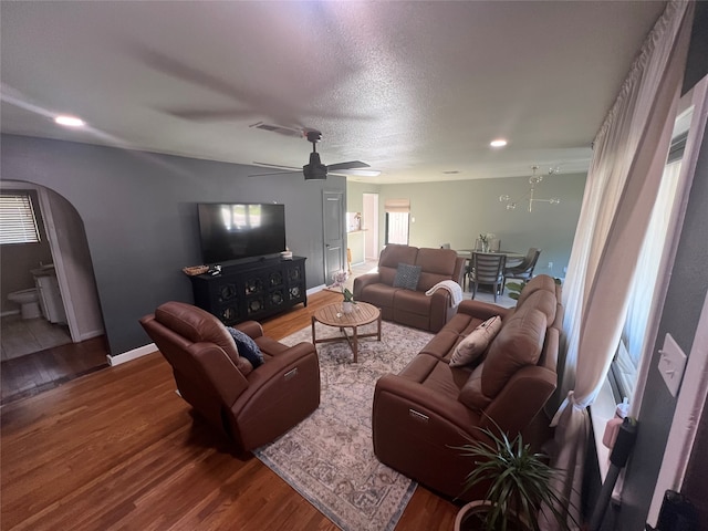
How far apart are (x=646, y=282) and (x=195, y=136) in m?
3.44

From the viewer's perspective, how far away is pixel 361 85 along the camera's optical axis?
1.51 meters

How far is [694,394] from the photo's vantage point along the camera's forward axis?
2.04 feet

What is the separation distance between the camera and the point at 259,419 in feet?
6.05

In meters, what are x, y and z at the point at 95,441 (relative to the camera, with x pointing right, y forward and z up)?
(-1.91, 2.06, -1.30)

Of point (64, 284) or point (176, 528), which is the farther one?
point (64, 284)

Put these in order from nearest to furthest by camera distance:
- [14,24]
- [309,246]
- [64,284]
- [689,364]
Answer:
[689,364] → [14,24] → [64,284] → [309,246]

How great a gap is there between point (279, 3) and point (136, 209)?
3.12 meters

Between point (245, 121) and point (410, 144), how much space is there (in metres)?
1.67

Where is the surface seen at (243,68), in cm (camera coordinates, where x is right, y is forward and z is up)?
(-52, 131, 93)

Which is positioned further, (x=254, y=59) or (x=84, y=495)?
(x=84, y=495)

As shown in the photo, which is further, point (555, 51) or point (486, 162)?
point (486, 162)

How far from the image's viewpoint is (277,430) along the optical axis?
78.5 inches

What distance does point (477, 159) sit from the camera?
157 inches

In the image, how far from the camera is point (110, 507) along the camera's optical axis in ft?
5.31

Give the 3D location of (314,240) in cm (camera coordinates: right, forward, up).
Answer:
(-75, 532, 47)

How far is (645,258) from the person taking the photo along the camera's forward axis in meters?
1.53

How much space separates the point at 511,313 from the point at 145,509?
2907mm

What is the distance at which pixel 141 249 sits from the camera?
319cm

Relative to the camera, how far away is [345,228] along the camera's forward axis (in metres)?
5.96

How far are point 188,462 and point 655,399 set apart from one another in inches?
96.4

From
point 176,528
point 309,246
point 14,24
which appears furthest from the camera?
point 309,246

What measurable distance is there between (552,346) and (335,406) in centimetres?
168
